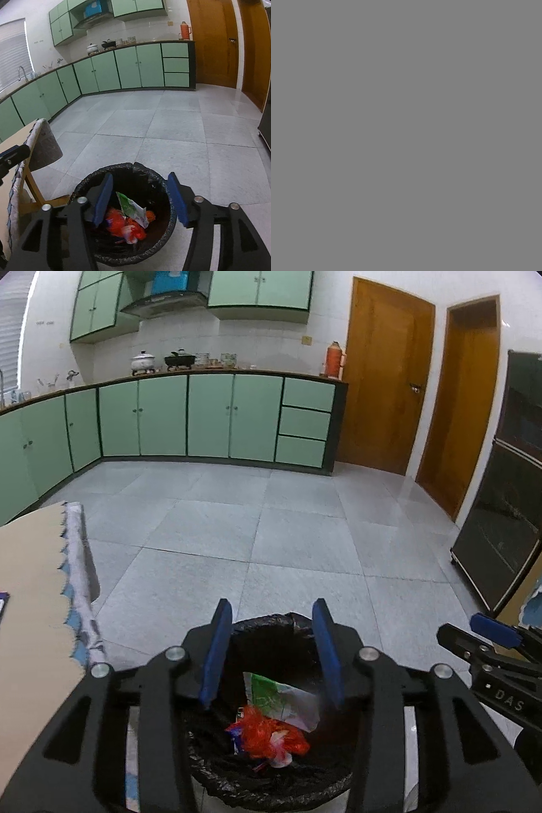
**Question:** Checking: how far is the surface at (59, 50) from my camera right now? Give it in feet. Roughly is fine.
**Answer:** Its depth is about 7 ft.

**Question:** Who's farther from the camera here, the surface at (131, 190) or the surface at (107, 38)?
**Answer:** The surface at (107, 38) is the more distant one.

**Question:** Please tell me the depth of the surface at (112, 87) as seen from the camera. Give it in feet. Roughly is fine.
**Answer:** Looks like 7 ft.

**Question:** Quick one: depth of the surface at (188, 102)? Give it in feet. Roughly is fine.
**Answer:** About 5 ft.

**Question:** Is it more than 2.8 ft from the camera to the surface at (58, 63)? True or false?
**Answer:** True.

**Question:** Along the viewing direction, how far away is the surface at (83, 60)? Give it in feet. Roughly is fine.
**Answer:** Roughly 6 ft.

**Question:** Calculate the distance from the surface at (112, 87) to the surface at (59, 50). Give it in feet. Roughly is fine.
**Answer:** ~6 ft

